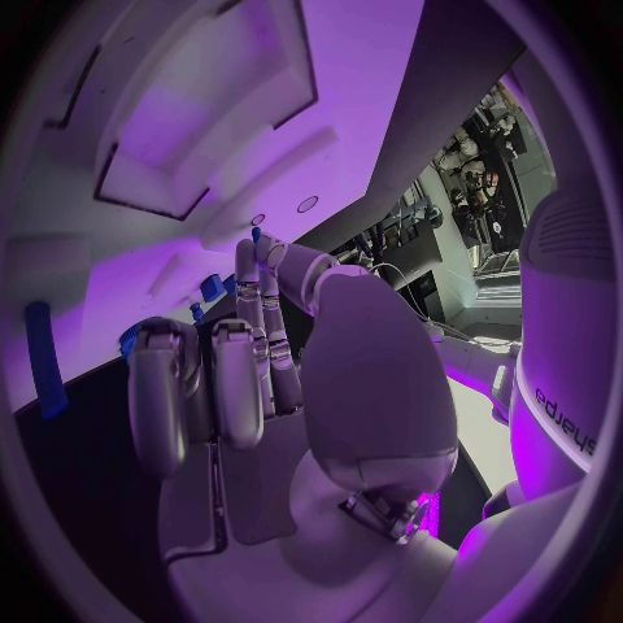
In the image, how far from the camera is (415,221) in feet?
4.237

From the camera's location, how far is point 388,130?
0.116 m

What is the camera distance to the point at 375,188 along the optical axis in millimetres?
252

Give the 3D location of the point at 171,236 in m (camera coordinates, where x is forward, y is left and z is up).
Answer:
(0.088, 0.086, 0.037)

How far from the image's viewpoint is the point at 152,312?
15.2 centimetres

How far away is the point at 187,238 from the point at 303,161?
0.087 meters

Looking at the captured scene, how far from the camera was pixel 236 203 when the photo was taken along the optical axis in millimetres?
99

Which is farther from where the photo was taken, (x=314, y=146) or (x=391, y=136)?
(x=391, y=136)

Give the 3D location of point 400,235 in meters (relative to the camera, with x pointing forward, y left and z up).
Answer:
(1.326, -0.797, 0.515)

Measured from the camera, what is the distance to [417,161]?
0.686 ft

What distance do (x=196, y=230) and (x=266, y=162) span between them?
2.32 inches

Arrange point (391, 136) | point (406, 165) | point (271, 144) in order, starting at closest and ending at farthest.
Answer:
1. point (271, 144)
2. point (391, 136)
3. point (406, 165)

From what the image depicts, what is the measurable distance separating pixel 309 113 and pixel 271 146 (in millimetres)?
24

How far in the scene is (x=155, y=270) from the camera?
3.97 inches

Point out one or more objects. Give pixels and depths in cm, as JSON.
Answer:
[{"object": "board", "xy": [207, 131], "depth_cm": 3.8}]

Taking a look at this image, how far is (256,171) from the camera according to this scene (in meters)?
0.088

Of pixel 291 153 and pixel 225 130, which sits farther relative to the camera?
pixel 291 153

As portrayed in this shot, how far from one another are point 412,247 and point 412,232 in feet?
0.353
